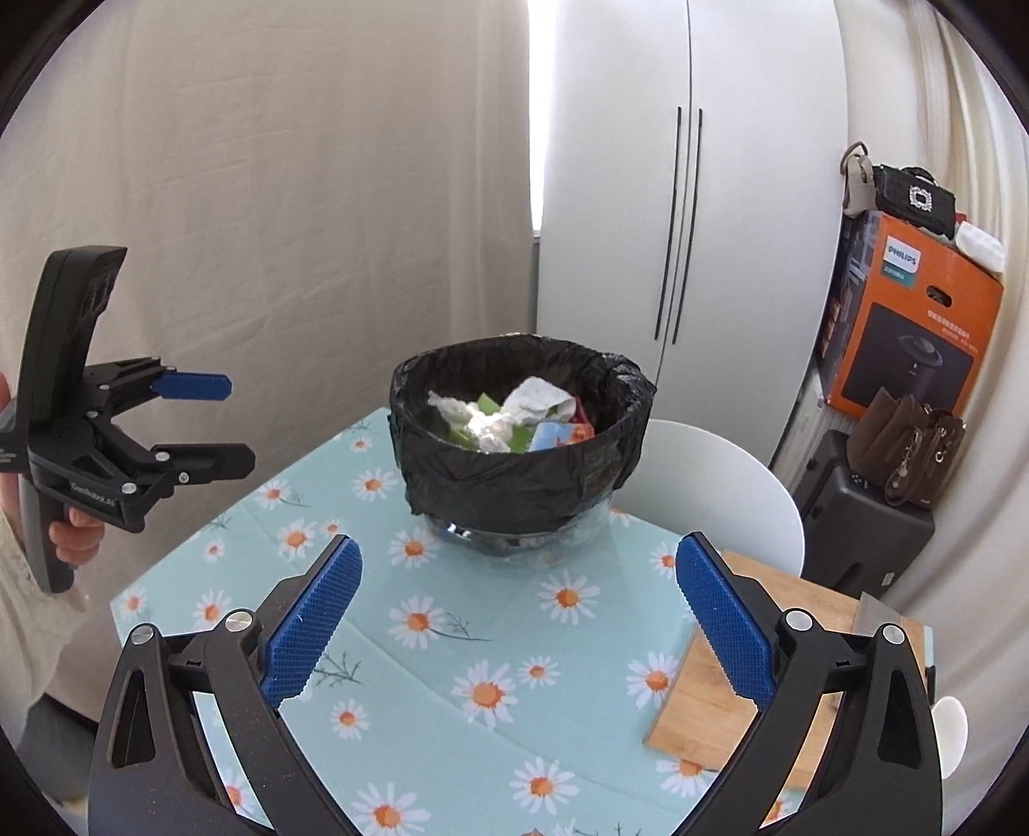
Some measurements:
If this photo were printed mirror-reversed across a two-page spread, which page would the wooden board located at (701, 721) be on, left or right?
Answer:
Left.
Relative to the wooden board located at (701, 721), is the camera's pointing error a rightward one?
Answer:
No.
